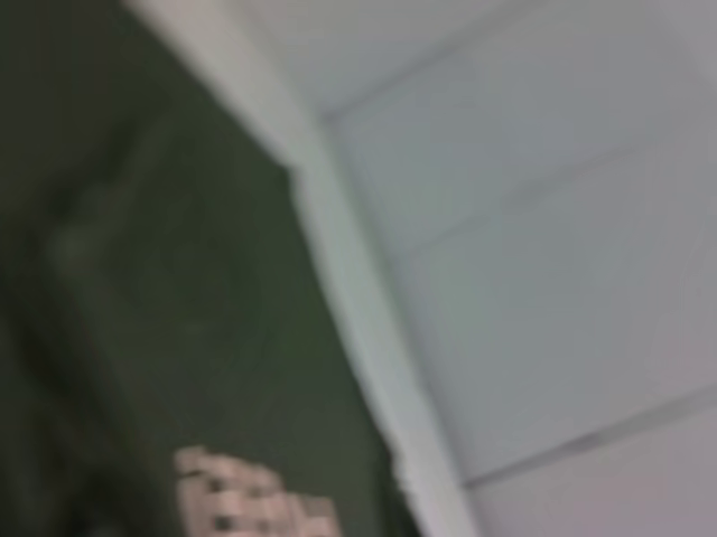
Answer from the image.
Q: Is the surface at (130, 181) in front of the surface at (525, 128), as seen from the camera? (Y/N)
A: Y
Q: Depth ordering question: the surface at (441, 29) in front of the surface at (711, 31) relative to the camera? (Y/N)
A: N
Q: Range to the surface at (453, 388)? Report lengths in mm. Leave out the unit.
A: 1002
Q: What's the range from the camera to the surface at (509, 492)? Report lengths in mm. Leave out the unit.
A: 918
Q: Distance of the surface at (441, 29) relative to the surface at (573, 96)? Report lengths in mm. Leave out the unit.
A: 271
Q: How far away does the surface at (573, 96) sit from the point where this was shot? Report lengths in mm. Leave out the unit.
A: 1094
Q: Please give distance of the surface at (130, 181) from the surface at (711, 31). Report lengths in mm. Leave out the unit.
A: 960
